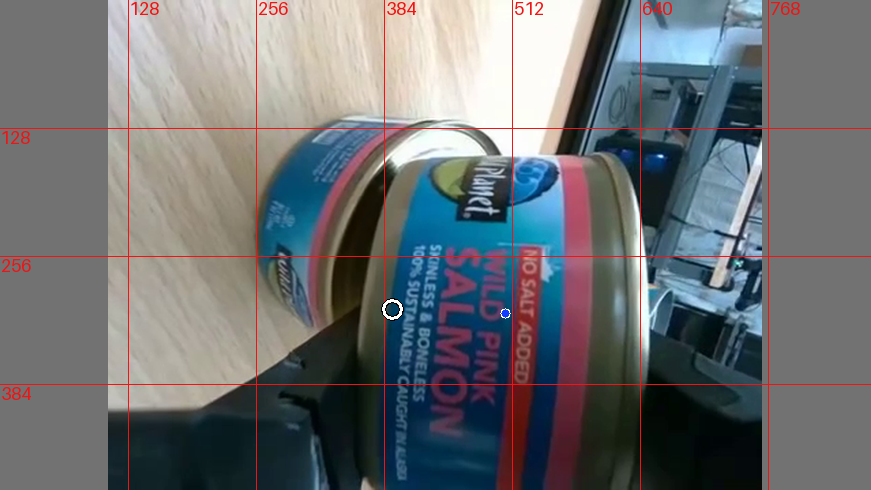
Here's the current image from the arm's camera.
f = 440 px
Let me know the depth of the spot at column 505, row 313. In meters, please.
Around 0.076m
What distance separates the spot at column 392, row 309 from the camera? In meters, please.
Around 0.079m
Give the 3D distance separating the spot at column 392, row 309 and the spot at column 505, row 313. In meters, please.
Around 0.020m
